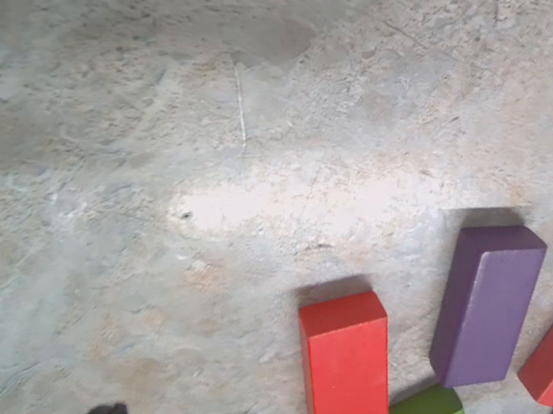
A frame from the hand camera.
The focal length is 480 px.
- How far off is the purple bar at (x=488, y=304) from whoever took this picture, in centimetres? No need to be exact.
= 17
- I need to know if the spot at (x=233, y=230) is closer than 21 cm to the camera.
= Yes.
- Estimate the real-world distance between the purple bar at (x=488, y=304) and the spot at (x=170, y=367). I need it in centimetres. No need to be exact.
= 11
